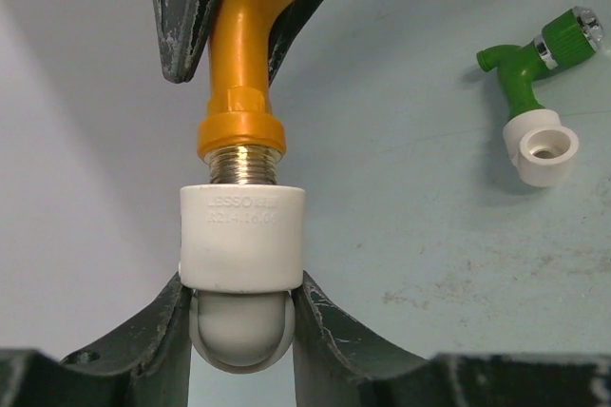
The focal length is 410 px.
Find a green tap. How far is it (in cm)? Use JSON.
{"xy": [567, 42], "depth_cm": 30.6}
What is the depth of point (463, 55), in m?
0.415
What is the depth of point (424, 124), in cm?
42.8
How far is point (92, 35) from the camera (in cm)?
66.6
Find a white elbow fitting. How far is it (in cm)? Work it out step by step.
Position in the image: (542, 143)
Edges: (526, 112), (561, 182)
Size in pixels = √((561 − 526)² + (182 − 112)²) = 78 px
Physical size ≈ 5.8 cm
Distance = focal length × physical size ÷ size in pixels = 410 × 5.8 ÷ 78 = 30.5 cm
